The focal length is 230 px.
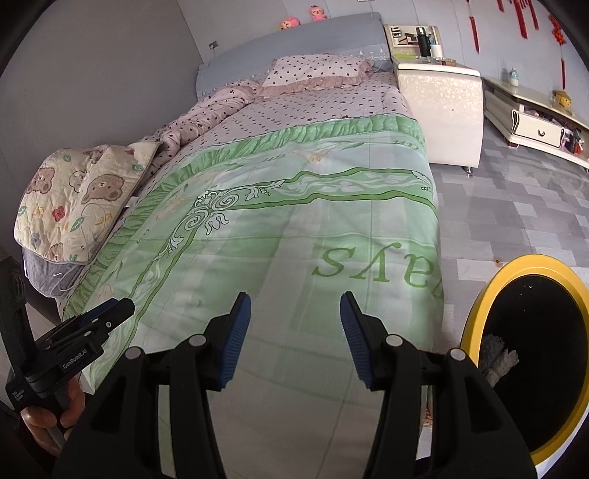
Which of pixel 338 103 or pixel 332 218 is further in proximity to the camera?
pixel 338 103

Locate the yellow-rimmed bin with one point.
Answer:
(526,354)

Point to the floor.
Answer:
(515,206)

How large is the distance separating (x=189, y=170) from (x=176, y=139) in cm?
50.1

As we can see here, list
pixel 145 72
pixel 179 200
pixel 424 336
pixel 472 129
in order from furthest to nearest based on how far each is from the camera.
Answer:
pixel 145 72 > pixel 472 129 > pixel 179 200 > pixel 424 336

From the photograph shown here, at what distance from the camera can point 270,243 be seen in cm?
36.9

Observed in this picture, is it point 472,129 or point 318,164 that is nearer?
point 318,164

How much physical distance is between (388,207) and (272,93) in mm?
1494

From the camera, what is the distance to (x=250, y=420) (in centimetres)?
18.4

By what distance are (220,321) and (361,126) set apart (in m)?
0.644

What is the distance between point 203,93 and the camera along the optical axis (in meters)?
1.938

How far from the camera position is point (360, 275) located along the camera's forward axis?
0.271 m

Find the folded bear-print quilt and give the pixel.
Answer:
[74,199]

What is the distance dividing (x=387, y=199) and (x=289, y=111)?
3.090ft

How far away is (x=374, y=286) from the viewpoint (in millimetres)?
255

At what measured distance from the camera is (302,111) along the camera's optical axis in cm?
96.0

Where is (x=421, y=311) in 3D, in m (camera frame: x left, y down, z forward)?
(-0.144, 0.083, 0.220)

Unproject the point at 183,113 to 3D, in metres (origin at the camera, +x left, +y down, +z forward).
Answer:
(1.202, -1.351, 1.937)

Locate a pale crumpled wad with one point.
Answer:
[500,362]

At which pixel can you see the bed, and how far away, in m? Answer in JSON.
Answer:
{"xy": [258, 236], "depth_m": 0.395}

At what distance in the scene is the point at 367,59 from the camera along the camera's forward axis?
4.108 feet

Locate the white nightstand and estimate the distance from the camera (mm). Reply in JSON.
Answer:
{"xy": [438, 111], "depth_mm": 816}

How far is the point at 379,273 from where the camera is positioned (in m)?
0.264
